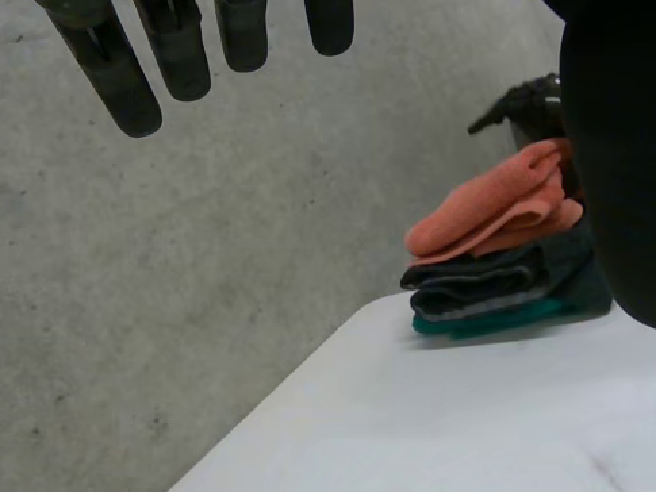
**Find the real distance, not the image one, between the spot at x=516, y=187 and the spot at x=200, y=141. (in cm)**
Somewhere around 47.7 centimetres.

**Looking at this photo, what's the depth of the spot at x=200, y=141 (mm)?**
Roughly 808 millimetres from the viewpoint.

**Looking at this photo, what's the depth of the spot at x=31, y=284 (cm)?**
I'd estimate 59.9 centimetres.

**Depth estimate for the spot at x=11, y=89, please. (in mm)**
The depth is 634 millimetres.

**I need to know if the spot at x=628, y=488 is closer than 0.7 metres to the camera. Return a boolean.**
True

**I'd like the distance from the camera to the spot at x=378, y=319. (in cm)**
It's 85.0 centimetres away.

